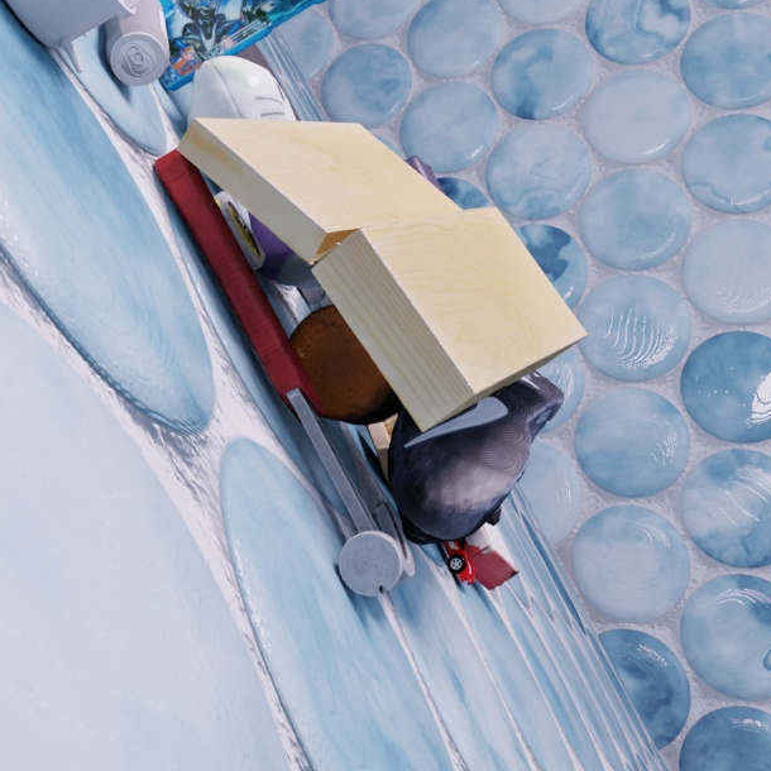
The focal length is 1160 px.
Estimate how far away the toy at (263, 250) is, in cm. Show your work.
Edges: (220, 56), (303, 287)
Real size ≈ 20.1 cm
Size in the image = √((303 - 220)² + (287 - 56)²) = 245 px
Distance from the camera = focal length × real size / size in the image = 1160 × 20.1 / 245 = 95.2 cm
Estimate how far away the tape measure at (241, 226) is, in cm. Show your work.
Edges: (221, 191), (262, 265)
Real size ≈ 6.4 cm
Size in the image = √((262 - 221)² + (265 - 191)²) = 85 px
Distance from the camera = focal length × real size / size in the image = 1160 × 6.4 / 85 = 87.3 cm
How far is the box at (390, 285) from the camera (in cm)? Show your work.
Edges: (202, 117), (458, 414)
Real size ≈ 27.4 cm
Size in the image = √((458 - 202)² + (414 - 117)²) = 392 px
Distance from the camera = focal length × real size / size in the image = 1160 × 27.4 / 392 = 81.1 cm
